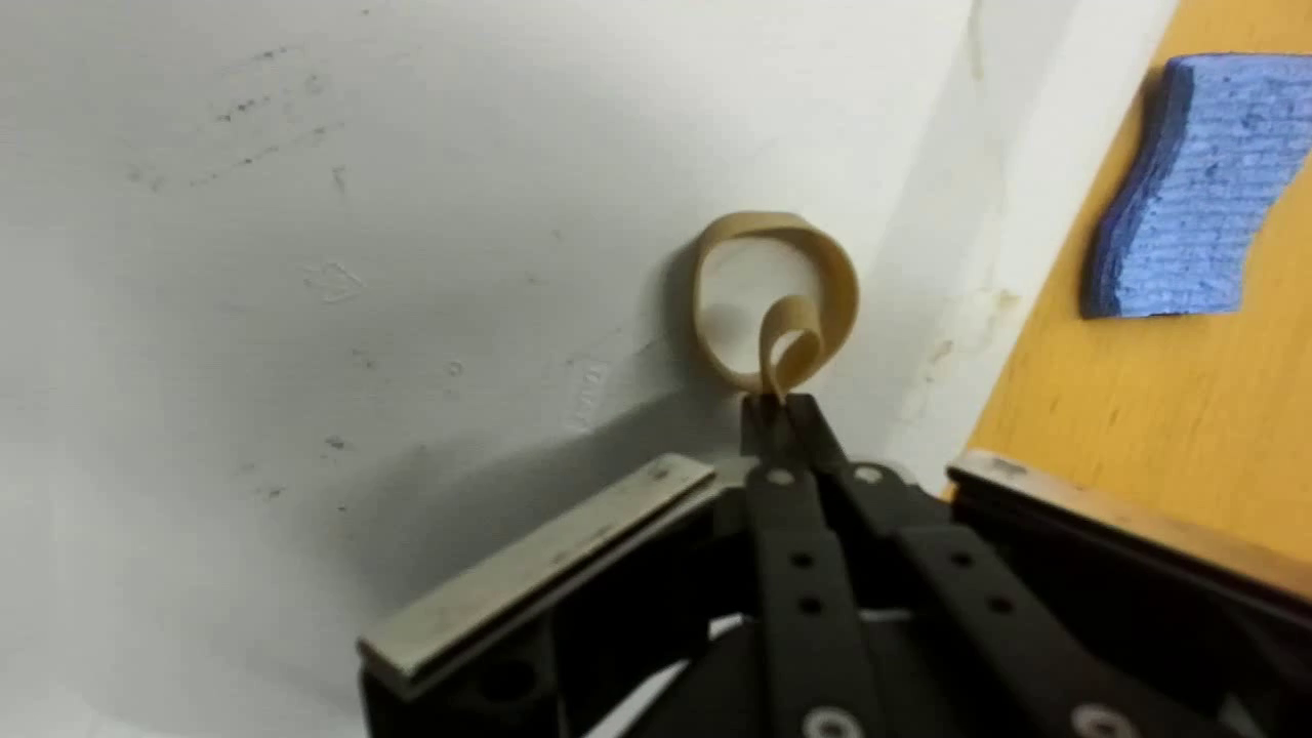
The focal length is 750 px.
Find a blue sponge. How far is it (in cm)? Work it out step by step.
Pixel: (1198, 196)
Opposite edges: (1131, 162), (1267, 213)
Size in pixels = √((1267 - 1131)² + (213 - 162)²) = 145 px
Real size ≈ 6.1 cm
Distance from the camera = focal length × real size / size in pixels = 750 × 6.1 / 145 = 31.6 cm
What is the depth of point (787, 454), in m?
0.14
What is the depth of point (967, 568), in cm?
10.1
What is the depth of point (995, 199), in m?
0.18
